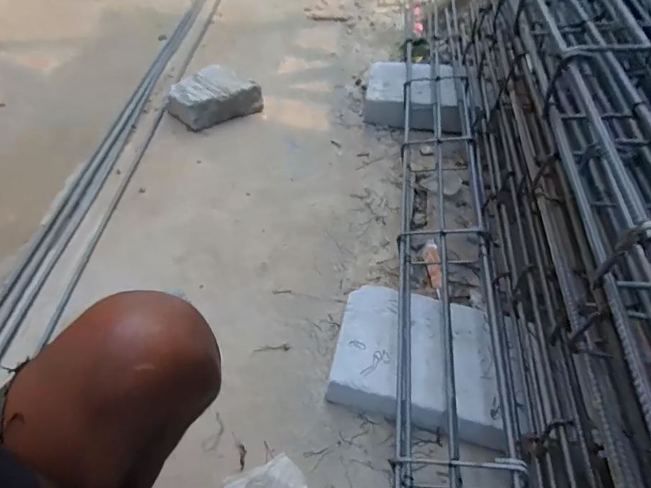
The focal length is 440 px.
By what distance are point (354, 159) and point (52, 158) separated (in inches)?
29.35

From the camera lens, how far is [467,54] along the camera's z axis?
1.296 m

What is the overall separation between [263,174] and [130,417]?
83.7 cm

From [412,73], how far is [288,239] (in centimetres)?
59.4

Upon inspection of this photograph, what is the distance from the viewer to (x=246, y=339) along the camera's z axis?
0.747m

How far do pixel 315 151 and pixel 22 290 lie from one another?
2.347 ft

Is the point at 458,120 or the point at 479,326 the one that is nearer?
the point at 479,326

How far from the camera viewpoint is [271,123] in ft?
3.892

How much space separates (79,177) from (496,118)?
2.993 ft

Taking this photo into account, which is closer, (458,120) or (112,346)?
(112,346)

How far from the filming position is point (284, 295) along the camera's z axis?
82.2 centimetres

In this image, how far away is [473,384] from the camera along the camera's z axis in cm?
66.1

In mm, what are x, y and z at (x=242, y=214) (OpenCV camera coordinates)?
(-183, -62, 953)

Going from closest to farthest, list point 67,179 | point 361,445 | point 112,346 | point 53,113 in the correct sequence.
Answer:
1. point 112,346
2. point 361,445
3. point 67,179
4. point 53,113

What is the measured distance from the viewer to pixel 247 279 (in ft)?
2.742

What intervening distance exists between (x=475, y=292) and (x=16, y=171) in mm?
1039

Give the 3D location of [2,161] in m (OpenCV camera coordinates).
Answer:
(-0.764, -0.195, 0.997)

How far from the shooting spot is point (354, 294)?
0.757 m

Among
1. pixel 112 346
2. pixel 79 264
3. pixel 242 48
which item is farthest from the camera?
pixel 242 48

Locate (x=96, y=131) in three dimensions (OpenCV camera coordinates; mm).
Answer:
(-610, -297, 1148)

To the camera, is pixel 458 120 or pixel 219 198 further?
pixel 458 120

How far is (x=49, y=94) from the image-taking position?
120.3 centimetres

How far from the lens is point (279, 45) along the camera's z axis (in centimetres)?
149.9
